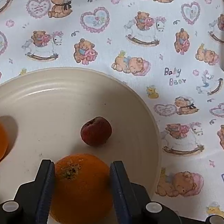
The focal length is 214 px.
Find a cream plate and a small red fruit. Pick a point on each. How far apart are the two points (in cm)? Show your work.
Cream plate: at (127, 99), depth ≈ 19.0 cm
Small red fruit: at (96, 131), depth ≈ 17.1 cm
Offset in the image plane ≈ 4.0 cm
Depth offset = 19.0 − 17.1 = 1.9 cm
Straight-line distance = √(offset in the image plane² + depth offset²) = √(4.0² + 1.9²) = 4.4 cm
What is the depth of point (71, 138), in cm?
19.3
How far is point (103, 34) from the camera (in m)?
0.257
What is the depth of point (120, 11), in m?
0.240
